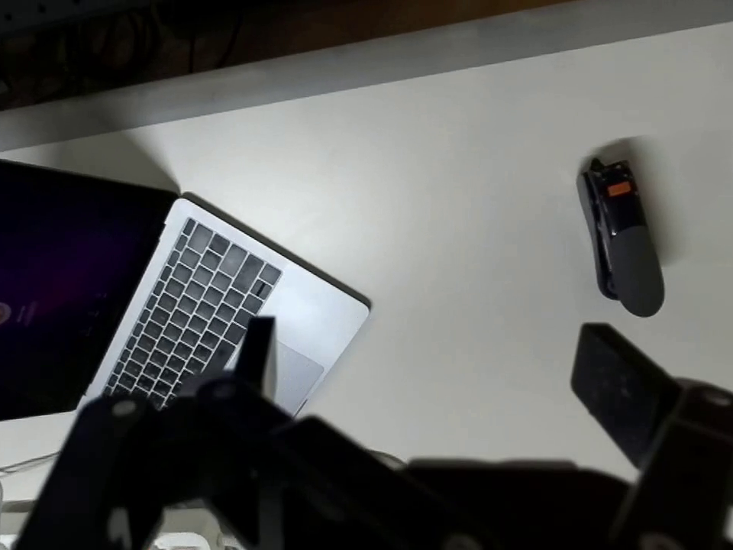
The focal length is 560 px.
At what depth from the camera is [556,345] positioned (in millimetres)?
571

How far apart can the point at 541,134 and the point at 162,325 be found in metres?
0.410

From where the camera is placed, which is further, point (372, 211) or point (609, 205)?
point (372, 211)

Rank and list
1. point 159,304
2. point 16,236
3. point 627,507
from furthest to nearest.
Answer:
point 159,304
point 16,236
point 627,507

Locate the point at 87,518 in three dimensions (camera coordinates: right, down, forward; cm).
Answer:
(-4.0, 3.5, 7.7)

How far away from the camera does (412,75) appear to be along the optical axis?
18.96 inches

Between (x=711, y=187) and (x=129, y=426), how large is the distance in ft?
1.768

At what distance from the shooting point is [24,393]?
0.565 m

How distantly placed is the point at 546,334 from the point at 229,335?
319 mm

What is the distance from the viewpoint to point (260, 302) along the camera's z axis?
1.830ft

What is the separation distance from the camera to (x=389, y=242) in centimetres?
53.5

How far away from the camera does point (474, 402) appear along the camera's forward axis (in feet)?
1.971

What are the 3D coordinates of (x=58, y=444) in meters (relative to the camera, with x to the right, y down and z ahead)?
(-0.373, 0.205, 0.651)

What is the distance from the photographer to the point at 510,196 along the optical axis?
51.5 centimetres

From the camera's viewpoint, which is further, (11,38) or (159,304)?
(159,304)

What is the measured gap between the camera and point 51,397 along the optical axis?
594mm

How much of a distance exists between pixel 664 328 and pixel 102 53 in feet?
4.052
